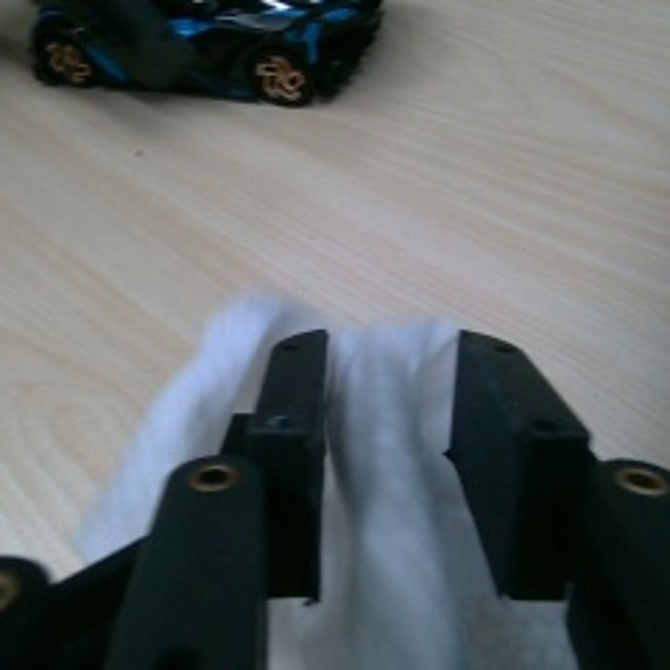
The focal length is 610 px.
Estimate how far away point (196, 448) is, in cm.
12.9
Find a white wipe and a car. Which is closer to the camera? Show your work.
White wipe: pixel (408, 612), depth ~ 9.4 cm
Car: pixel (272, 51), depth ~ 19.9 cm
Depths: 9.4 < 19.9
Answer: white wipe
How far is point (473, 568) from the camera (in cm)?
9.8
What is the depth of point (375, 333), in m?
0.148
